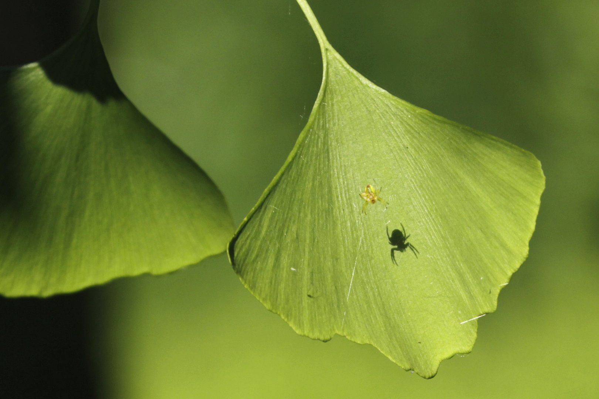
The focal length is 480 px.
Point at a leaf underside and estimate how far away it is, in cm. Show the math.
Position in the image: (353, 244)
Endpoints: (231, 241), (535, 213)
Size in pixels = √((535 - 231)² + (241 - 213)²) = 305 px
Real size ≈ 6.0 cm
Depth = focal length · real size / size in pixels = 480 · 6.0 / 305 = 9.4 cm
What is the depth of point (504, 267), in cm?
9.4
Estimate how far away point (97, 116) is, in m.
0.095
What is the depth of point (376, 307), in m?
0.095
